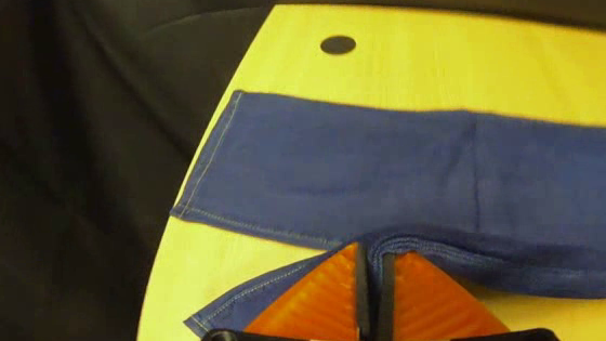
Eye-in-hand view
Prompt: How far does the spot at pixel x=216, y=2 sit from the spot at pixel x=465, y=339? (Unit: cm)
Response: 60.7

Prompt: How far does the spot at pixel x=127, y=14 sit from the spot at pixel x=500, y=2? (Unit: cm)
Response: 68.4

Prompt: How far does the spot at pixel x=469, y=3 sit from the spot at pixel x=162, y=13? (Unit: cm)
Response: 54.7

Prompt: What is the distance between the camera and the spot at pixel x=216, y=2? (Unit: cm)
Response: 51.5

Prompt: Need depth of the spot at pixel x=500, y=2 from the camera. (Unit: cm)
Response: 40.7

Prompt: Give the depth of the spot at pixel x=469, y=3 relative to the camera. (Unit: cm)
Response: 42.3

